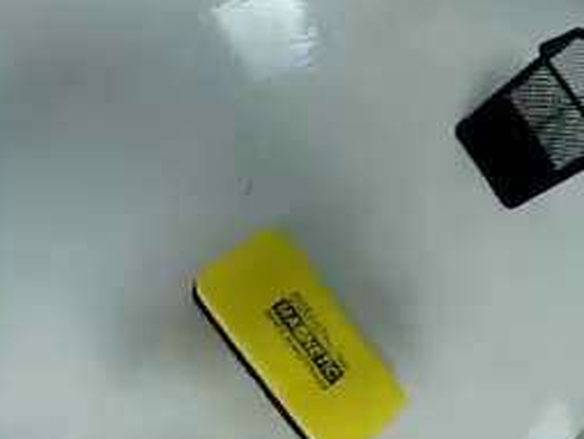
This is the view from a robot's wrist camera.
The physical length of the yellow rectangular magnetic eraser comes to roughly 10.8 cm.
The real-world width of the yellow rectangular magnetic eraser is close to 5.0 cm.
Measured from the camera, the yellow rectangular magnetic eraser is 21.7 cm away.
